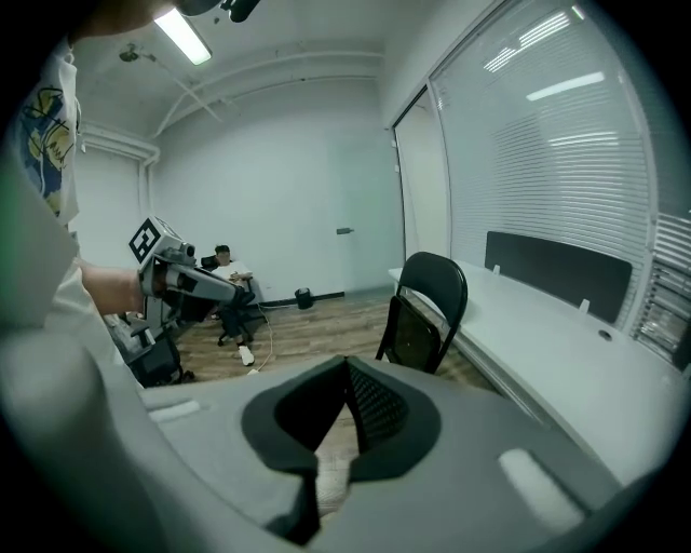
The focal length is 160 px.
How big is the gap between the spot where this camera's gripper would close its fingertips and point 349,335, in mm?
1629

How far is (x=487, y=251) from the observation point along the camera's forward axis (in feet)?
2.70

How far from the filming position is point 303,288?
2322 millimetres

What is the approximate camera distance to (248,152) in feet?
5.66

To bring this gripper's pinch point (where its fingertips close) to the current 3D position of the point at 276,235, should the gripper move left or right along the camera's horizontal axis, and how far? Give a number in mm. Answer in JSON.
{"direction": "left", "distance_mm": 935}

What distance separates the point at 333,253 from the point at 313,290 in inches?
24.40

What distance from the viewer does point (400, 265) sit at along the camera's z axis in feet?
7.24

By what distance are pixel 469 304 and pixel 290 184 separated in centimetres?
223.3

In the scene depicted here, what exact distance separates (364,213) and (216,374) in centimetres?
239.5

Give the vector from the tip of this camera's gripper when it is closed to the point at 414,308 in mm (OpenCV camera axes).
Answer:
(315, 94, 595)

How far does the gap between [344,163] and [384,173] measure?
0.52m

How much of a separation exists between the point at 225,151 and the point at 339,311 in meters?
2.82

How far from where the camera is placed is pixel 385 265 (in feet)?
7.19

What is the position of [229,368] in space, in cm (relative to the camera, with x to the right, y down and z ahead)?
(-110.5, 87.9, 122.4)

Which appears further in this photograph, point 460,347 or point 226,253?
point 226,253

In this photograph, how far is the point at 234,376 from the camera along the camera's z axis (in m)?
1.14

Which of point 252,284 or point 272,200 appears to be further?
point 252,284

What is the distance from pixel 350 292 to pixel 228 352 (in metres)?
1.69

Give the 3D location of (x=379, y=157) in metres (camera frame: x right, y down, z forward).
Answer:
(0.424, -1.516, 1.788)

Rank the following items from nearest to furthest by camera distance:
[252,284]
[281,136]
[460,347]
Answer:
[460,347] → [281,136] → [252,284]

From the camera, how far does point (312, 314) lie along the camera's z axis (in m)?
2.11

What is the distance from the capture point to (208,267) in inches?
72.22

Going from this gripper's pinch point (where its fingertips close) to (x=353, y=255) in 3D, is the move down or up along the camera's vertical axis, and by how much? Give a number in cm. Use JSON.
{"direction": "up", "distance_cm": 32.6}

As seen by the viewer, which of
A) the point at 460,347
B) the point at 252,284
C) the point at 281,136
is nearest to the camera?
the point at 460,347

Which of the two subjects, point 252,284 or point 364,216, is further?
point 252,284

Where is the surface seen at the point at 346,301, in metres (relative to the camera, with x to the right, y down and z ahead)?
(-0.003, 0.379, 2.360)

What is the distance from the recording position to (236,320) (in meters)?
1.37
